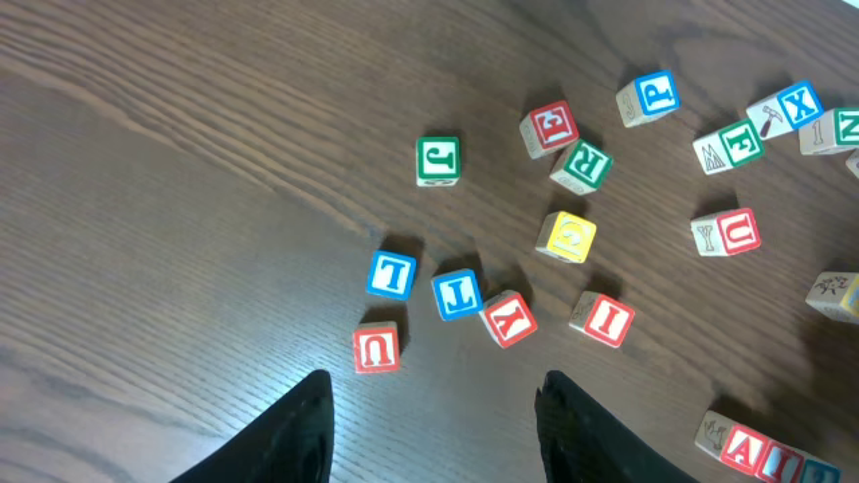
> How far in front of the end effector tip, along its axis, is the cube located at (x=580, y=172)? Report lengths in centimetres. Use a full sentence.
The forward offset of the cube located at (x=580, y=172) from the gripper's fingertips along the tool axis is 23.7 cm.
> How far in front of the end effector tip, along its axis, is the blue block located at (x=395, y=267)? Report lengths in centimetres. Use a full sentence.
The forward offset of the blue block located at (x=395, y=267) from the gripper's fingertips along the tool axis is 19.7 cm.
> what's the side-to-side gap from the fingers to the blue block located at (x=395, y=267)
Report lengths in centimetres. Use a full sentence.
To line the gripper up with the blue block located at (x=395, y=267), it needs to move 2.6 cm left.
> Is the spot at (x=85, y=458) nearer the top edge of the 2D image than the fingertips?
No.
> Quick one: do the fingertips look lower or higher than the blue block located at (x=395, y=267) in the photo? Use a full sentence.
The fingertips are lower in the photo.
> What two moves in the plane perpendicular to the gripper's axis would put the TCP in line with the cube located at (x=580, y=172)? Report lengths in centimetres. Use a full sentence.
To line the gripper up with the cube located at (x=580, y=172) in its own frame, it should move 10.8 cm right and 2.2 cm down.
